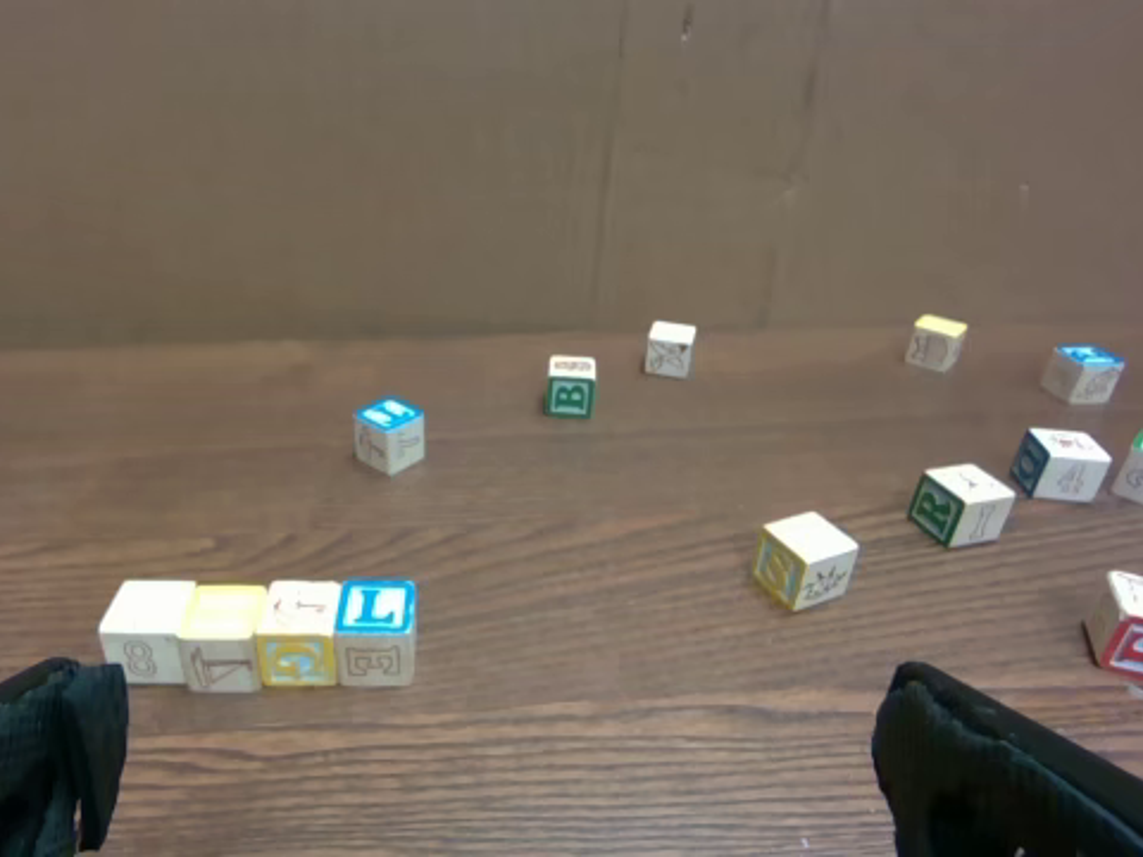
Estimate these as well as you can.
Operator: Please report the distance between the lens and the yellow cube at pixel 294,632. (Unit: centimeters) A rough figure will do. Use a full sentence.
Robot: In this image, the depth of the yellow cube at pixel 294,632 is roughly 29 cm.
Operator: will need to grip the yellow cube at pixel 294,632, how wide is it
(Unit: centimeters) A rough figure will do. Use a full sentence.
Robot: To grasp the yellow cube at pixel 294,632, the gripper must open about 3 cm.
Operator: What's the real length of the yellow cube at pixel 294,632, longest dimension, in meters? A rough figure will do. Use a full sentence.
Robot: Measured along its longest side, the yellow cube at pixel 294,632 is about 0.04 m.
